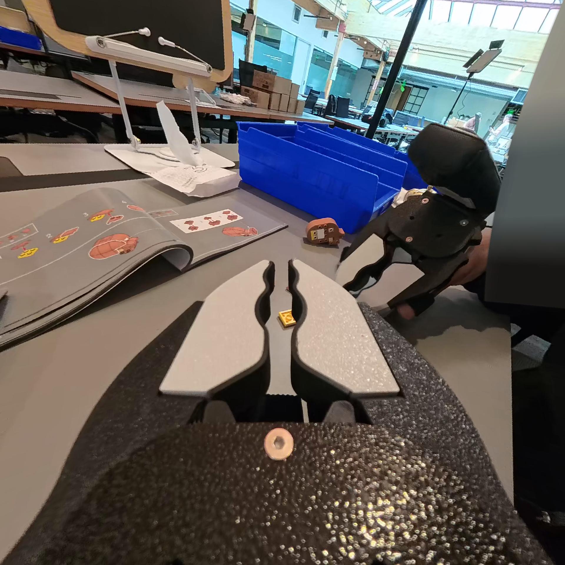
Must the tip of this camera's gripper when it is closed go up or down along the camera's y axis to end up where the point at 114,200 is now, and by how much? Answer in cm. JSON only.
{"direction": "up", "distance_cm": 7.7}

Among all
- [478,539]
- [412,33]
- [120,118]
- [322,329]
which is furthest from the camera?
[120,118]

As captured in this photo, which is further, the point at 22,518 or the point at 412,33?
the point at 412,33

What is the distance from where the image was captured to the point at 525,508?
0.158m

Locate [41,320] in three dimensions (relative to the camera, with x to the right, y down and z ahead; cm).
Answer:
(-17.8, 2.8, 17.4)

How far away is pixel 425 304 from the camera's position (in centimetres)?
22.5

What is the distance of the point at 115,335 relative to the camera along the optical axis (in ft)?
0.608

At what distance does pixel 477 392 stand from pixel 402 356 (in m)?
0.215

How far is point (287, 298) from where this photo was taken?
25.7 centimetres

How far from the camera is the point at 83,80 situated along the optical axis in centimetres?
152.0

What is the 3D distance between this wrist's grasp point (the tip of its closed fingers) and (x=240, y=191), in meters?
0.361

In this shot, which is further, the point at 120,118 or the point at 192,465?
the point at 120,118

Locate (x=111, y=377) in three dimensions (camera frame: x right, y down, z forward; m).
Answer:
(-0.117, 0.065, 0.162)

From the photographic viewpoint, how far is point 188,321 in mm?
84

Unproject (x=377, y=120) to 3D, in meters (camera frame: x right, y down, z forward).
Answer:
(0.562, -0.956, 1.396)

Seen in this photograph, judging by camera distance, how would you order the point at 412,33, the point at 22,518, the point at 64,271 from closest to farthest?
1. the point at 22,518
2. the point at 64,271
3. the point at 412,33

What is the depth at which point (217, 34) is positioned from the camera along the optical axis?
1.602 feet

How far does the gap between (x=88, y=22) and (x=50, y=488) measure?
0.590 m

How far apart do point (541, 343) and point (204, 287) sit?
75.8cm

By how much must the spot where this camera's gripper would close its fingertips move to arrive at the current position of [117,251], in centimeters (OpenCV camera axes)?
(-14.8, -1.7, 7.0)

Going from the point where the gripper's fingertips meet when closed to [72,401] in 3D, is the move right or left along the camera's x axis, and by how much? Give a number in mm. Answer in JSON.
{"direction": "left", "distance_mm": 129}

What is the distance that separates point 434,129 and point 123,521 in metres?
0.216

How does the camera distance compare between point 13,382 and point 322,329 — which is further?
point 13,382

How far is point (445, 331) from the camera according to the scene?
0.890 ft

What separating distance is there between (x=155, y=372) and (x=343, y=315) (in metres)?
0.064

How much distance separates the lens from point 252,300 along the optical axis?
9.5 centimetres

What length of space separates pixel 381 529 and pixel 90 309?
0.780 feet
